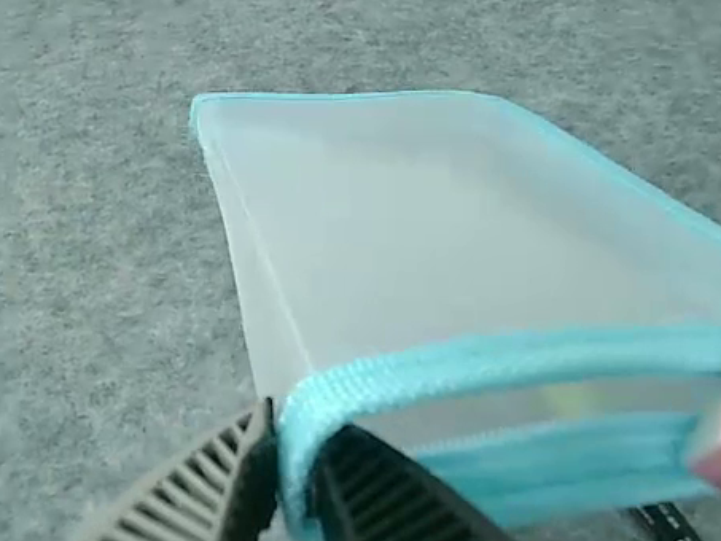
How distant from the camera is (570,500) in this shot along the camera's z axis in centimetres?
14.7

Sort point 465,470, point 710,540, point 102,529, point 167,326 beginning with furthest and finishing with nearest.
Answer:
point 167,326 > point 710,540 > point 465,470 > point 102,529

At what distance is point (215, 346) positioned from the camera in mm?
242

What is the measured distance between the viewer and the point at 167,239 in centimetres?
27.2

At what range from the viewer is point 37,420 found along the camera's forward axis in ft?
0.746

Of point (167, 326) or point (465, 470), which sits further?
point (167, 326)

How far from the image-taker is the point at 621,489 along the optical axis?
0.150 meters

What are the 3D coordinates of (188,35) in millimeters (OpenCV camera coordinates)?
(-82, -112, 347)

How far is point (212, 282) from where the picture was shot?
0.259 metres

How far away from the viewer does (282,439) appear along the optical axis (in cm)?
11.8

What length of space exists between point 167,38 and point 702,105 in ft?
0.794

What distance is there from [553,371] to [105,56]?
288mm

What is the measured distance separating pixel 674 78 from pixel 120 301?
250 mm

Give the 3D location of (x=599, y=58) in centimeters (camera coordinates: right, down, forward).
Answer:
(10.7, -9.6, 33.0)

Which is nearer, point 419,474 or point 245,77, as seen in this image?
point 419,474

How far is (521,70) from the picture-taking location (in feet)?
1.072

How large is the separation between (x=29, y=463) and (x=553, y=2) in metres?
0.304

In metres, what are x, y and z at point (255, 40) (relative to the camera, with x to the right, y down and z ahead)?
(-0.050, -0.109, 0.344)

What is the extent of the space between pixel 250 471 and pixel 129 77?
0.878ft

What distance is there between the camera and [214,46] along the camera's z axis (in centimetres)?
34.1

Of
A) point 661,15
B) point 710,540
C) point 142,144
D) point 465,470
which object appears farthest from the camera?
point 661,15

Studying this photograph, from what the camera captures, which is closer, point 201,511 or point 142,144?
point 201,511
